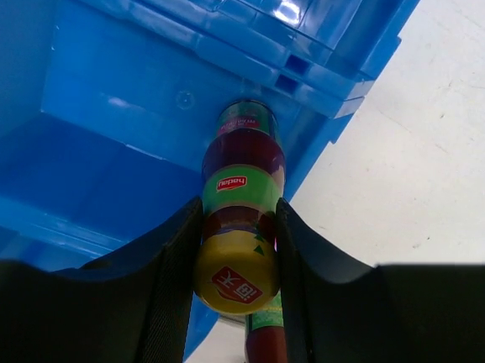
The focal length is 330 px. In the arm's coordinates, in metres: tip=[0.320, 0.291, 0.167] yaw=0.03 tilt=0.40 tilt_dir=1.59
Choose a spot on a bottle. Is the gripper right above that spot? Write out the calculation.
Bottle: pixel (234, 274)
Going straight down, the gripper lands at: (239, 204)
Offset right in the image ≈ 0.000 m
Offset up in the image ≈ -0.007 m
Image right, in the arm's axes = (cos(yaw), sin(yaw)) = (cos(0.03), sin(0.03)) = (1.000, 0.030)
Image up, in the arm's axes = (-sin(yaw), cos(yaw)) = (-0.030, 1.000)
Move = offset right × image right + offset up × image up = 0.000 × (1.000, 0.030) + (-0.007) × (-0.030, 1.000) = (0.000, -0.007) m
Goal = tip + move = (0.320, 0.291) + (0.000, -0.007) = (0.320, 0.284) m
Distance to move = √(0.000² + (-0.007)²) = 0.007 m
Lined up (within 0.02 m)? 0.007 < 0.02, so yes
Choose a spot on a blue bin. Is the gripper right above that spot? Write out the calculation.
Blue bin: pixel (115, 60)
Going straight down, the gripper lands at: (239, 204)
Offset right in the image ≈ -0.105 m
Offset up in the image ≈ 0.037 m
Image right, in the arm's axes = (cos(yaw), sin(yaw)) = (cos(0.03), sin(0.03)) = (1.000, 0.030)
Image up, in the arm's axes = (-sin(yaw), cos(yaw)) = (-0.030, 1.000)
Move = offset right × image right + offset up × image up = -0.105 × (1.000, 0.030) + 0.037 × (-0.030, 1.000) = (-0.106, 0.034) m
Goal = tip + move = (0.320, 0.291) + (-0.106, 0.034) = (0.214, 0.325) m
Distance to move = √((-0.106)² + 0.034²) = 0.111 m
Lined up (within 0.02 m)? 0.111 ≥ 0.02, so no
